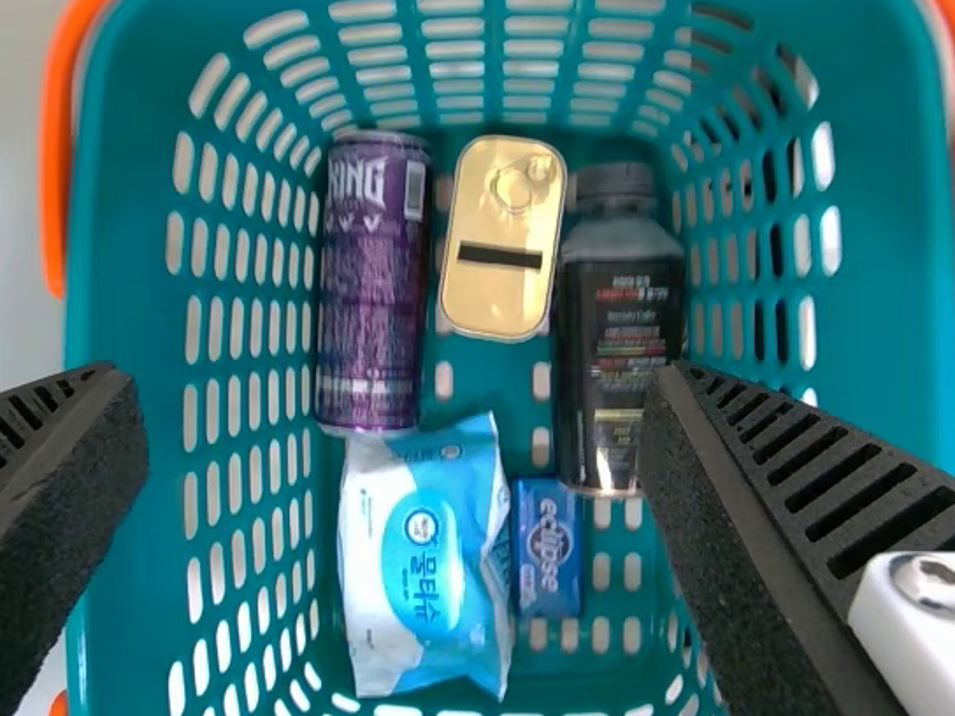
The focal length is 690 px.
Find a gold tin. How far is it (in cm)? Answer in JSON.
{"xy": [502, 239], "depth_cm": 34.9}
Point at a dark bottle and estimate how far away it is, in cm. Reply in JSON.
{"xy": [618, 332], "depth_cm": 32.7}
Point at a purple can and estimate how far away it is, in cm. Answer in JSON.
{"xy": [371, 279], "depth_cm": 34.5}
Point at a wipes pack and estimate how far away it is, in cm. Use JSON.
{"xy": [425, 564], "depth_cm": 35.2}
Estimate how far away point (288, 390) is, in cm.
34.8
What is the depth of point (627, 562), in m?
0.394
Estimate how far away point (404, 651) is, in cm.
35.9
